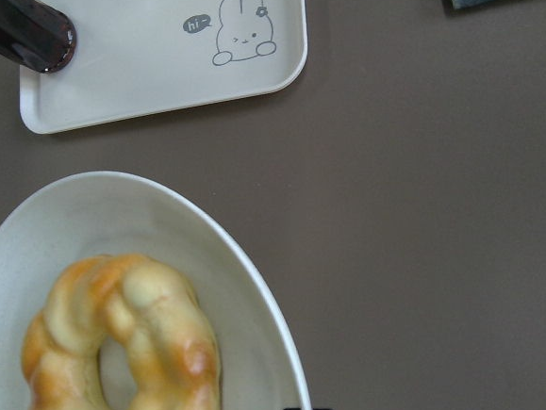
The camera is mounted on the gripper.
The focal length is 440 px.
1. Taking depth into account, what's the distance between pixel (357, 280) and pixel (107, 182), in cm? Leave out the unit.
20.5
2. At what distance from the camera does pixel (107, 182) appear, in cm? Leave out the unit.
19.5
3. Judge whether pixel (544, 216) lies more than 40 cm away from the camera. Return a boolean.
False
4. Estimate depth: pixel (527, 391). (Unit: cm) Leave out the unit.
29.0
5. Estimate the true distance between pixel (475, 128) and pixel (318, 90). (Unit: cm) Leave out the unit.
12.1
